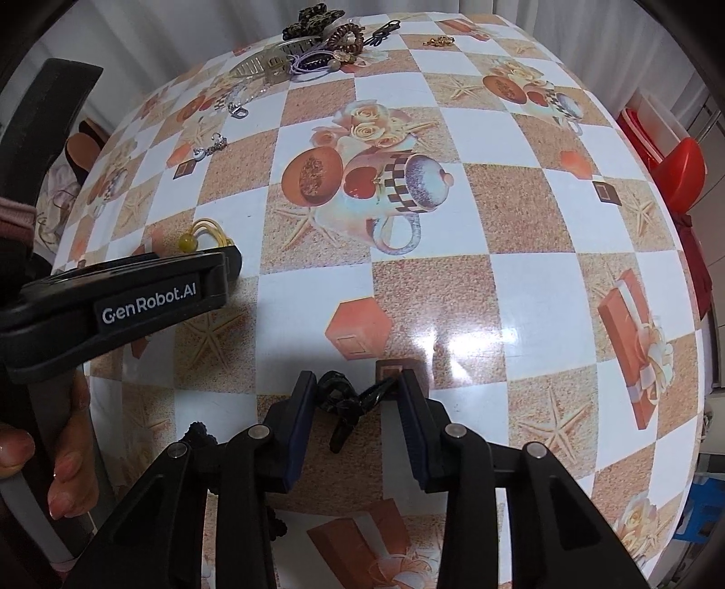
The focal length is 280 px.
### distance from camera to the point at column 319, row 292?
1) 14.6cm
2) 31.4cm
1

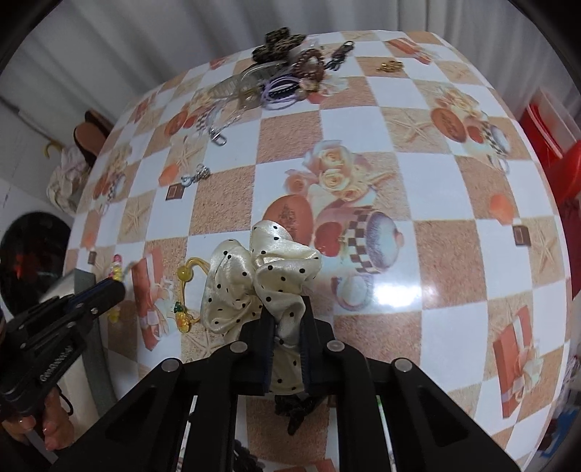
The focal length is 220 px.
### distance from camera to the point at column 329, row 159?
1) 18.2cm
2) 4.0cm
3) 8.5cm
1

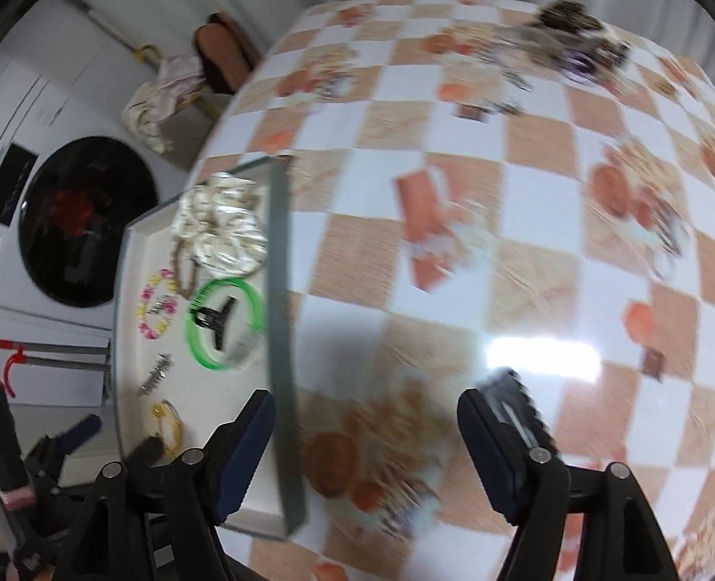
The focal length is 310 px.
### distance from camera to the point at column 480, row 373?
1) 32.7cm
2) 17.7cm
2

